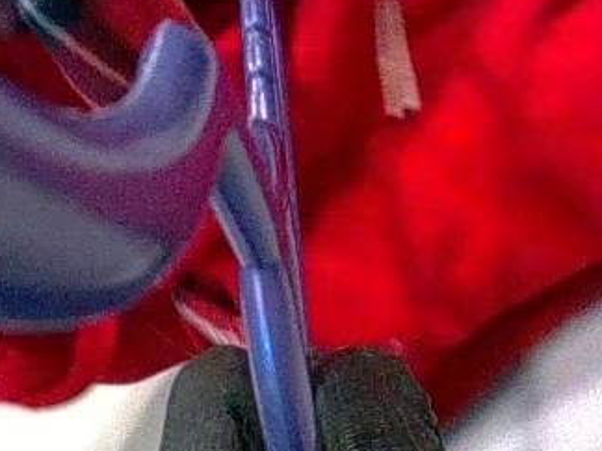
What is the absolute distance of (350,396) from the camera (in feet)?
0.246

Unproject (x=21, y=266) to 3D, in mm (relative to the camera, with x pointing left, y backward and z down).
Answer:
(20, -51, 3)

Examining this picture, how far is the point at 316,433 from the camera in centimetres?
7.0

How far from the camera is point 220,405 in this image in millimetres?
73

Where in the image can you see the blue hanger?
(25,171)

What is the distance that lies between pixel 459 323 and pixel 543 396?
0.044 m

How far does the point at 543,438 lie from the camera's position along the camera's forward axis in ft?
0.817

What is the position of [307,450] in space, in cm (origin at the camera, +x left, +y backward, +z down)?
(-0.1, -6.8, 2.1)

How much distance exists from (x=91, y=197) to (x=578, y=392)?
23.6 cm

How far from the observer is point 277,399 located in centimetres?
6.9

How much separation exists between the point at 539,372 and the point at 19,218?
0.249 m

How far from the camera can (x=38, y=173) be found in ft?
0.168

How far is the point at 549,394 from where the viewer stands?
261 mm

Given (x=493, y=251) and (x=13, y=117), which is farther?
(x=493, y=251)

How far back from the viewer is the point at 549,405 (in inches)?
10.15

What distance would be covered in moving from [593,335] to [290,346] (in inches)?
8.96
